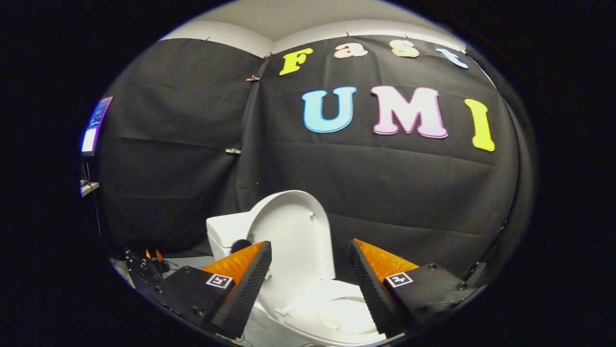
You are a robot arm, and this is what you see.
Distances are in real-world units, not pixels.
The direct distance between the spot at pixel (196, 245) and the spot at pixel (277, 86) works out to 154.7 centimeters.
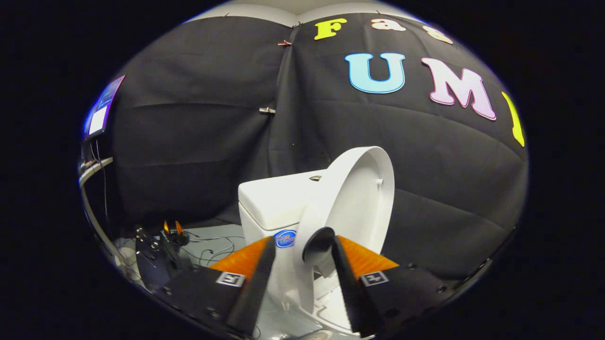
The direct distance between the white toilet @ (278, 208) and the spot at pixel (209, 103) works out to 87.0 centimeters.
